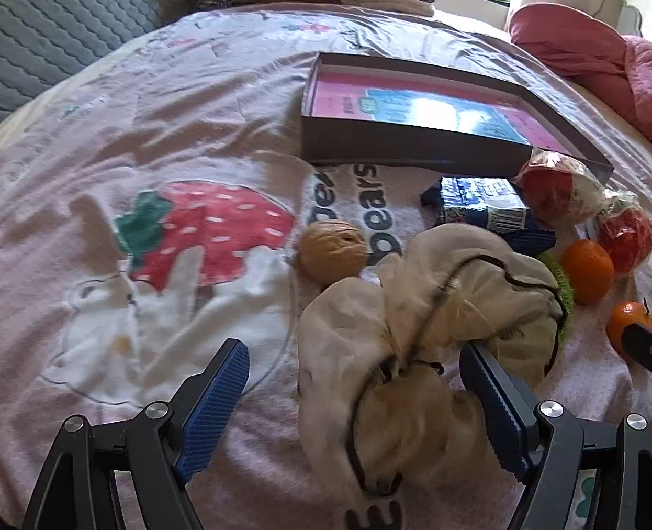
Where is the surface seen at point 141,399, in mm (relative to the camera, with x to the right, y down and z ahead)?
(-84, 60, 120)

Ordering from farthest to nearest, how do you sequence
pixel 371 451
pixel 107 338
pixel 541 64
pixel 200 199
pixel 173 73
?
pixel 541 64
pixel 173 73
pixel 200 199
pixel 107 338
pixel 371 451

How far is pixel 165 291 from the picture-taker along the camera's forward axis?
152 millimetres

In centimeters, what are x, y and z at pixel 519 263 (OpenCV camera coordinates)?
(7.2, 0.0, 10.5)

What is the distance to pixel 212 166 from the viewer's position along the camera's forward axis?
0.223 metres

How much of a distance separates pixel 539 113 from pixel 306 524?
482mm

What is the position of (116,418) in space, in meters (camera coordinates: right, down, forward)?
(-0.096, 0.069, 0.112)

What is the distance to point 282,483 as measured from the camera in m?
0.101

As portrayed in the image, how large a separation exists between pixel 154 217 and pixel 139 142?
0.121 meters

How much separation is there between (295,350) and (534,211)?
0.568 ft

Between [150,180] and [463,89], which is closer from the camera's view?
[150,180]

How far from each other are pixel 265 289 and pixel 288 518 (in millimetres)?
101

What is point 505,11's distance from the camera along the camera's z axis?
1933 millimetres

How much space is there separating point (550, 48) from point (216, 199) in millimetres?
1010

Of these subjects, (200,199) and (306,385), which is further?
(200,199)

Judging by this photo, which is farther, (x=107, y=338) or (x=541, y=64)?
(x=541, y=64)

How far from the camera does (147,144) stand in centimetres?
24.1

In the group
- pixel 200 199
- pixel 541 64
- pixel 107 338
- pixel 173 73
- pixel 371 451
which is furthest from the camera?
pixel 541 64

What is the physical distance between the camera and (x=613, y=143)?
332 mm

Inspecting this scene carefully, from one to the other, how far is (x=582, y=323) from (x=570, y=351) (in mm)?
26

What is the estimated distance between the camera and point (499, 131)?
29.0 centimetres

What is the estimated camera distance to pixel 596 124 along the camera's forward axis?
1.265 feet

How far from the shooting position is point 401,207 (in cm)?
19.4
